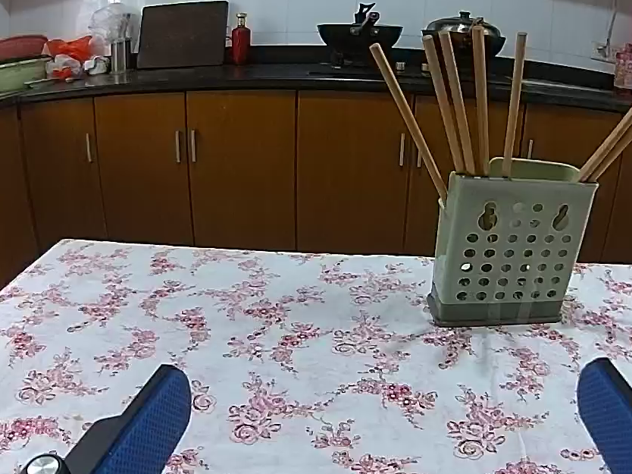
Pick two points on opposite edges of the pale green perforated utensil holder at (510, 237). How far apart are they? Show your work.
True size ≈ 15.7 cm
Edge pixels: (500, 324), (523, 159)
Size in pixels = sqrt((523 - 500)^2 + (324 - 159)^2) = 167 px
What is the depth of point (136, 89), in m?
1.396
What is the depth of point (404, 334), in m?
0.406
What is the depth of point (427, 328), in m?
0.418
